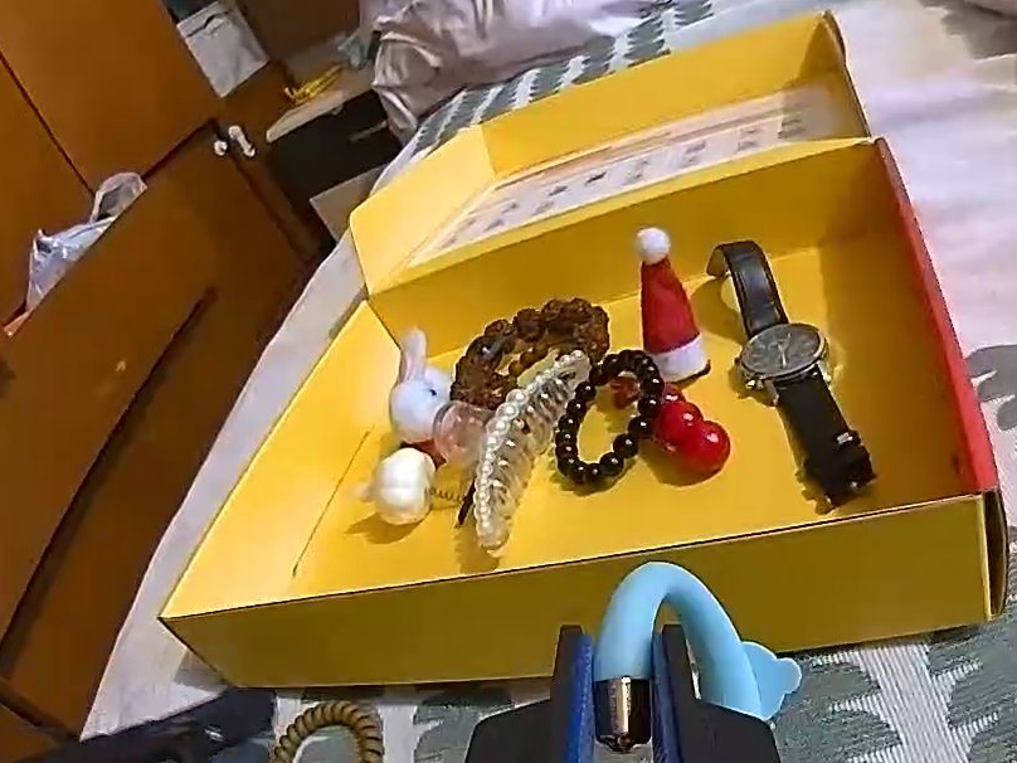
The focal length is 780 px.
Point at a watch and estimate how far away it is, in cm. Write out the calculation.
Pixel: (781, 360)
Edge pixels: (758, 389), (826, 345)
Apparent size = sqrt((826 - 758)^2 + (389 - 345)^2) = 81 px
Physical size: about 3.4 cm
Distance = focal length * physical size / apparent size = 780 * 3.4 / 81 = 32.7 cm
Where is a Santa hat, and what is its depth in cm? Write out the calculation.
Pixel: (676, 349)
Edge pixels: (637, 235), (685, 381)
Apparent size = sqrt((685 - 637)^2 + (381 - 235)^2) = 154 px
Physical size: about 6.6 cm
Distance = focal length * physical size / apparent size = 780 * 6.6 / 154 = 33.4 cm
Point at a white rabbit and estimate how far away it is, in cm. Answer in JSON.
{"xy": [417, 401], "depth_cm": 35.7}
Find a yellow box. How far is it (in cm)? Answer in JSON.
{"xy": [348, 616], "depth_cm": 25.8}
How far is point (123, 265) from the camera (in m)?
1.005
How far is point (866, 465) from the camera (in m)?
0.254
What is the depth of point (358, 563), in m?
0.355
